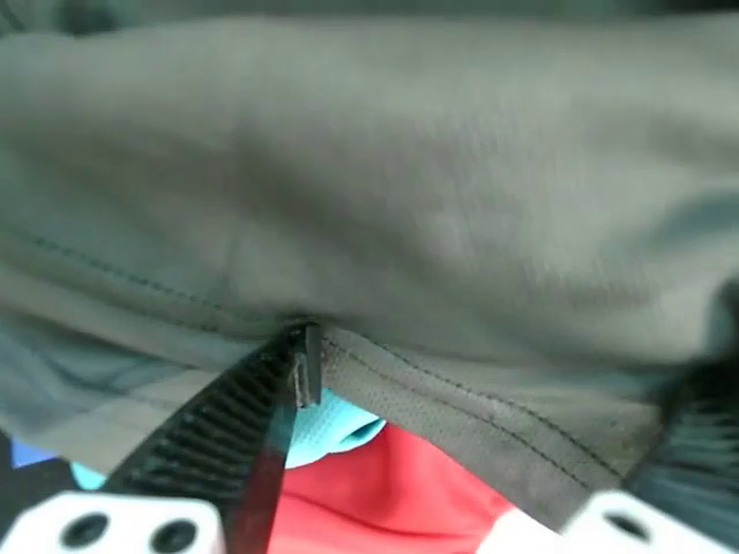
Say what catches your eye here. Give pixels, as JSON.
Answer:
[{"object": "grey hem", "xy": [462, 398]}]

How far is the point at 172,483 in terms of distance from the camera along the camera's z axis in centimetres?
10.0

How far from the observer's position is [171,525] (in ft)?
0.291

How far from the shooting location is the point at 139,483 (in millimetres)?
99

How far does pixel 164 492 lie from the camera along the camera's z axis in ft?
0.323
